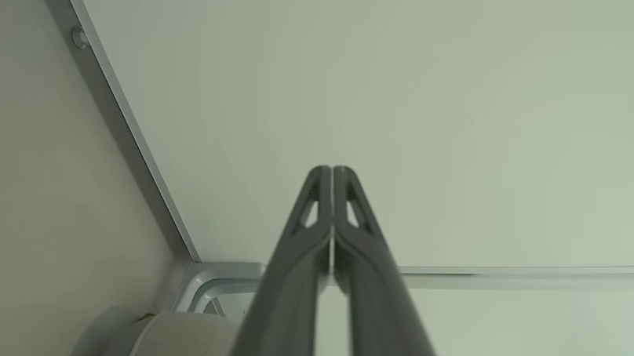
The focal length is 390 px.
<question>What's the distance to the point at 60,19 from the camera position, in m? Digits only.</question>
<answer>0.609</answer>
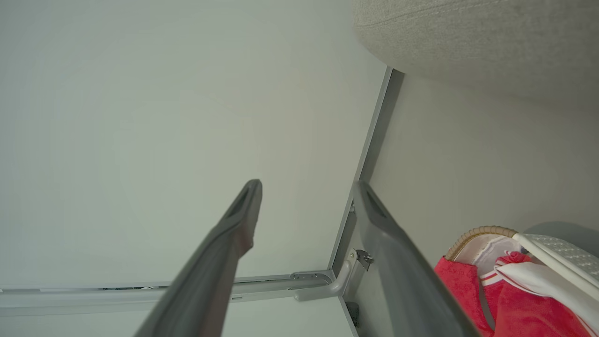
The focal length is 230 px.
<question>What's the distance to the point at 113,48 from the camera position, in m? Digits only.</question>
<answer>0.497</answer>
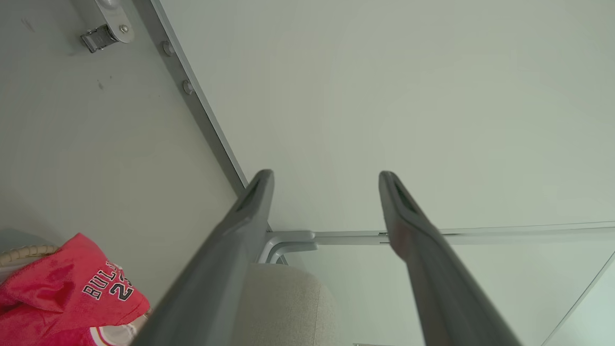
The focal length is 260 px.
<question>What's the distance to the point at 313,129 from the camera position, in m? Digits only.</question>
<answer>0.657</answer>
